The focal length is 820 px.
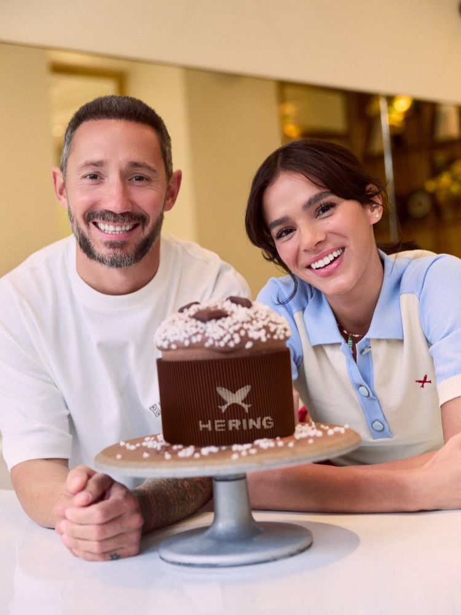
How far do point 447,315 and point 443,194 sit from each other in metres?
2.84

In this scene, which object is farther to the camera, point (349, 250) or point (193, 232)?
point (193, 232)

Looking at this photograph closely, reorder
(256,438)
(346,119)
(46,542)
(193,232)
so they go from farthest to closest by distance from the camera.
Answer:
(346,119)
(193,232)
(46,542)
(256,438)

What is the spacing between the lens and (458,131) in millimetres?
4234

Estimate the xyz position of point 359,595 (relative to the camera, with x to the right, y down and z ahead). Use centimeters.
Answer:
(13, 30, 86)

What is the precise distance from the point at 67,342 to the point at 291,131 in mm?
2076

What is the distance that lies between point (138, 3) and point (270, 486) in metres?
2.21

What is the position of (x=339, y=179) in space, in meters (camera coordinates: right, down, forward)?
(0.21, -0.24, 1.56)

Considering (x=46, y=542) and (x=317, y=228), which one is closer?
(x=46, y=542)

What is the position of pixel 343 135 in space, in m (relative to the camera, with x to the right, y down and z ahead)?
(0.51, -0.77, 3.68)

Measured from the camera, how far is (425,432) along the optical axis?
157 centimetres

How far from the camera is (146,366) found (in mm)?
1611

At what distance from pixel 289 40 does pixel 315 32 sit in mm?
180

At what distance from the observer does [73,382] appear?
1584 mm

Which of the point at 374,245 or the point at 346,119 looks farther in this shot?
the point at 346,119

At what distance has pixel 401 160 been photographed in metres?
3.97

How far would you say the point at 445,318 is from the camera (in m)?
1.44

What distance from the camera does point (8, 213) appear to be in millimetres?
2564

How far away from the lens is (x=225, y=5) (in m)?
3.22

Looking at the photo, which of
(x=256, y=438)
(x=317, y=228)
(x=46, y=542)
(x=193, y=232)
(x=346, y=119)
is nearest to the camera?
(x=256, y=438)

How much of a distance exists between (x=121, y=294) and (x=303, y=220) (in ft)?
1.31

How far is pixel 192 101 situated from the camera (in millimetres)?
3078

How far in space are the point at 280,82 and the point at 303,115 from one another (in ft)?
0.57
